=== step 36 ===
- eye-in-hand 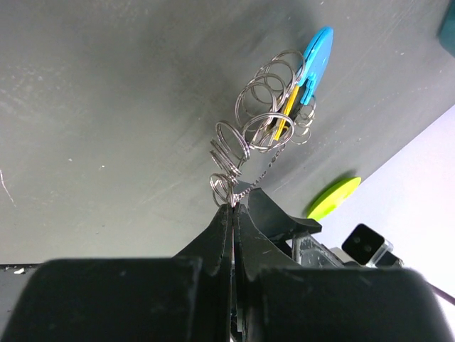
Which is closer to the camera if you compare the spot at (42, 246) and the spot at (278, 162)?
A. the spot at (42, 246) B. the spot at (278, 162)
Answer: A
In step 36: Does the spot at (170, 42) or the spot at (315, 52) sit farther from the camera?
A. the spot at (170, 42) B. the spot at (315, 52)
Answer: B
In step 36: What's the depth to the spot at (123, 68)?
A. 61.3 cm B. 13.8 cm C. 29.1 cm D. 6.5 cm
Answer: B
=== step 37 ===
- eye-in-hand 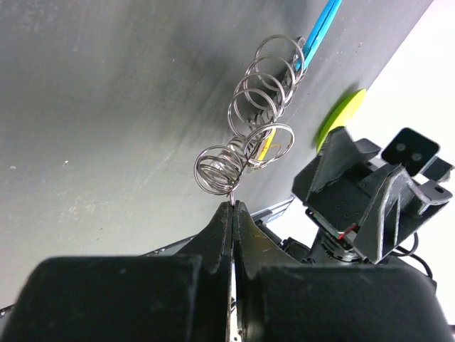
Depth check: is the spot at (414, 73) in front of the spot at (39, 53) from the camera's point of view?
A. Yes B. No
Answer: B
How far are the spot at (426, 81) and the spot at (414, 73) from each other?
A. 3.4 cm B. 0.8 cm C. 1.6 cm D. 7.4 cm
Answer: A
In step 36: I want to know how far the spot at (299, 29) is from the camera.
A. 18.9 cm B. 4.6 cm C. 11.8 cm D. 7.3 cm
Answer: A
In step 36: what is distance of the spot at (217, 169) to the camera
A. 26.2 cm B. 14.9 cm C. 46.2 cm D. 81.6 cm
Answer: A
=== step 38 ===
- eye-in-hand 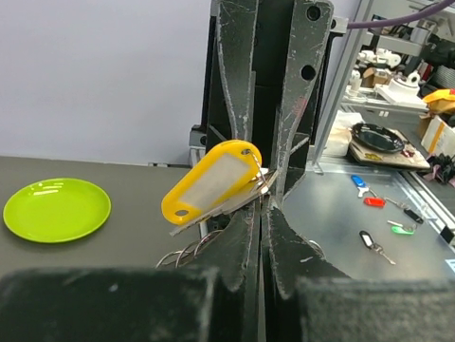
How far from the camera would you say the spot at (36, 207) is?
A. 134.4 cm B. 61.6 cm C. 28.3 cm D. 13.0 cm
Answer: B
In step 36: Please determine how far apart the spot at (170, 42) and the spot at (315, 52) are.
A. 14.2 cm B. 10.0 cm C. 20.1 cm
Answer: B
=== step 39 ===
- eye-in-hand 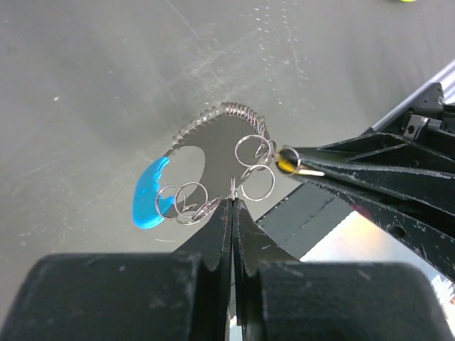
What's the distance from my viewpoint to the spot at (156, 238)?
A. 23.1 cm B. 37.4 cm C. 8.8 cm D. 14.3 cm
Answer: B
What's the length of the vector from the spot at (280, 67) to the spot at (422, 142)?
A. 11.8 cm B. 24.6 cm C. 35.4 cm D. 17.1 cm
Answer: B
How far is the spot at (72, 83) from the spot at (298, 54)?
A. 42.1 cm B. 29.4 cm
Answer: B
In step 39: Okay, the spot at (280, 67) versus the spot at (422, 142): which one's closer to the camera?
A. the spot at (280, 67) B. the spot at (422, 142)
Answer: B
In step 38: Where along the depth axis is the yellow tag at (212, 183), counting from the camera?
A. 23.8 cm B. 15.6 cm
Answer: B
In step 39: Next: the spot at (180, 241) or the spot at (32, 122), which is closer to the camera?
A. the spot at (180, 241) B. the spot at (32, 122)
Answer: B
